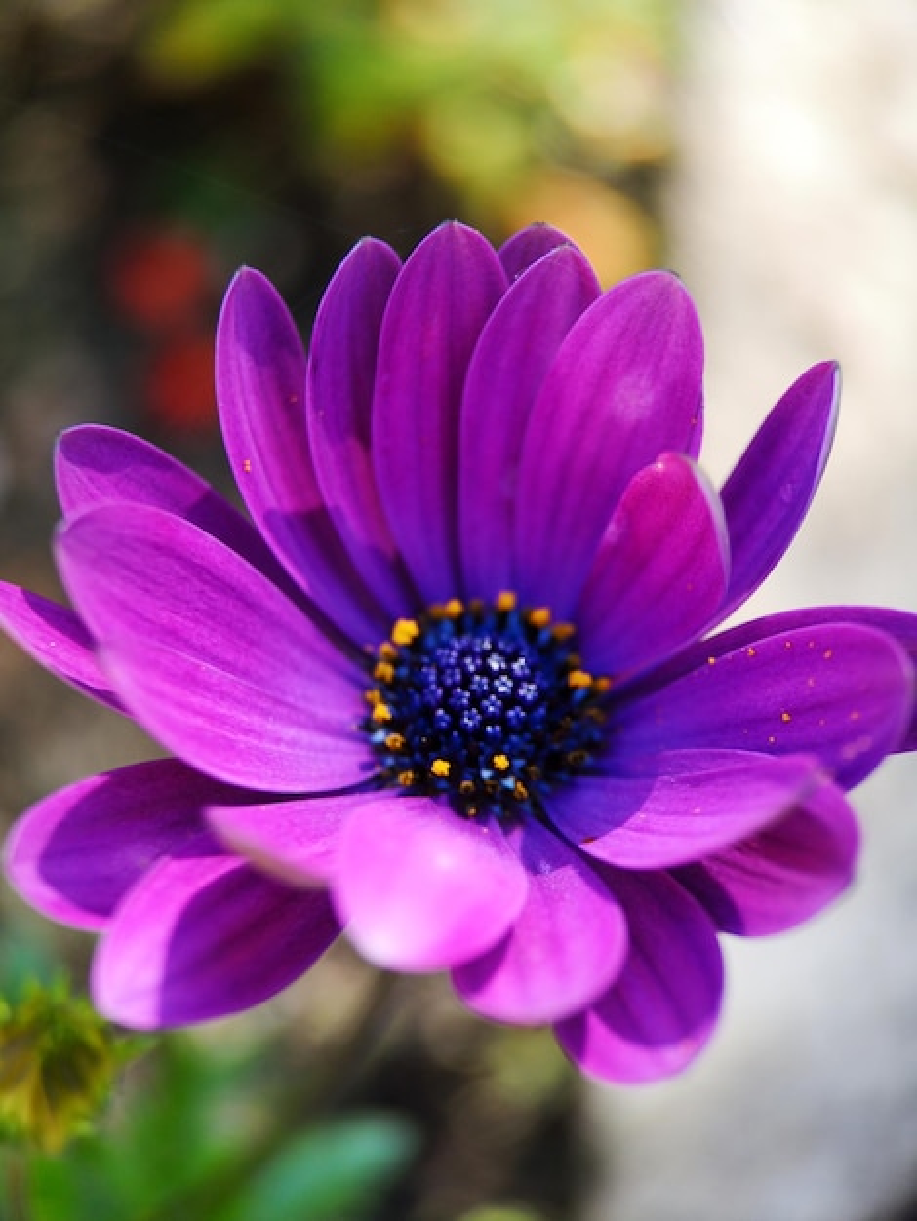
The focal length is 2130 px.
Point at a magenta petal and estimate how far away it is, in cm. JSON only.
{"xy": [428, 396], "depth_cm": 13.5}
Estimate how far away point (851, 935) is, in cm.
19.7
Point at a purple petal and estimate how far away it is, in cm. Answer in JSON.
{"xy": [283, 453], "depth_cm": 13.3}
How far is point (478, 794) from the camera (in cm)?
13.7
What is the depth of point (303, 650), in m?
0.137
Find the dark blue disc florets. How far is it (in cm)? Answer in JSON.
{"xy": [482, 705], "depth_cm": 14.2}
